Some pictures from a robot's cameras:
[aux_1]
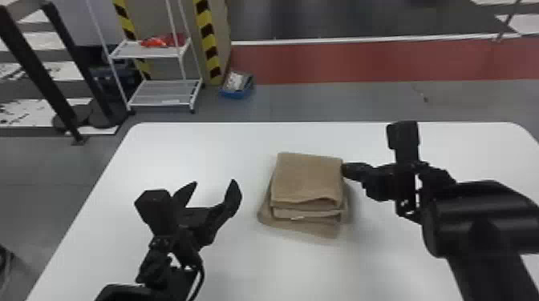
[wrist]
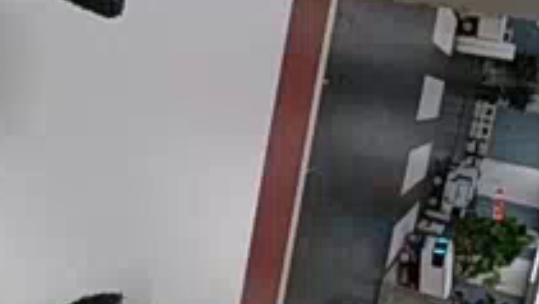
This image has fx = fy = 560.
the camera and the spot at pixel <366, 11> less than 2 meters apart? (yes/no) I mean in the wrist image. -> No.
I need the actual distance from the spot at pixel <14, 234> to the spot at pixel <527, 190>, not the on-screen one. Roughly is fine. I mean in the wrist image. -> 13.8 meters.
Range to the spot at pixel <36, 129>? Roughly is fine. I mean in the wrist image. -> 0.3 meters.
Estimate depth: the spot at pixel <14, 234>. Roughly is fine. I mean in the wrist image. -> 0.3 meters.
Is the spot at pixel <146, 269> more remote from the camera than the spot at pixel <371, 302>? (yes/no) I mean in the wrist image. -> No.
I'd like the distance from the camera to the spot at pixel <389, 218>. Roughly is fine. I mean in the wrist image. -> 6.2 meters.
